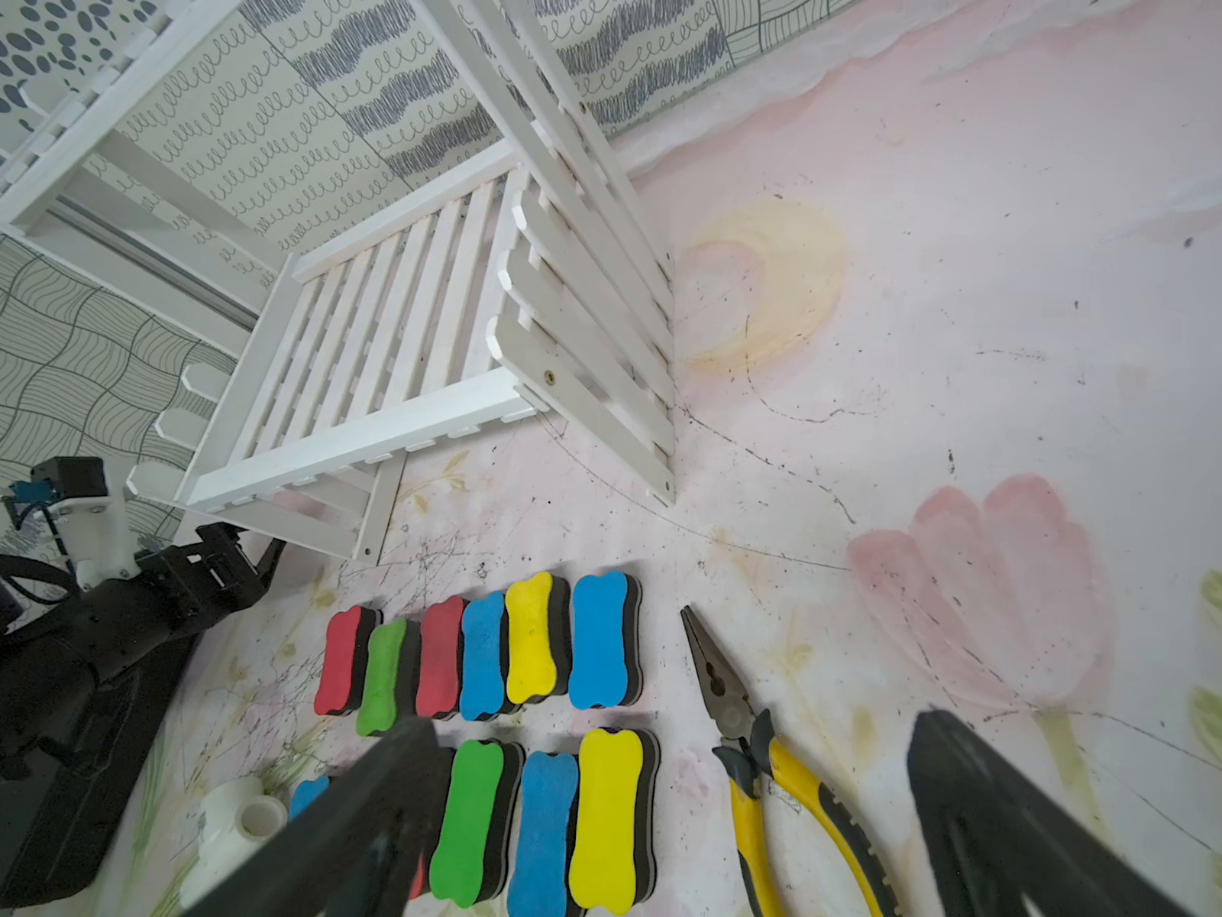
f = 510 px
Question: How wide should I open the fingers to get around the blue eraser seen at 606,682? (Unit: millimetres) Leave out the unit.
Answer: 40

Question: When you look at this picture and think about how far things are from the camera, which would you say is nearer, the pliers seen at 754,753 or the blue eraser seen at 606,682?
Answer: pliers

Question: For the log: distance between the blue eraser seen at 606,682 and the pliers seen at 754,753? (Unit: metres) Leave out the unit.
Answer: 0.088

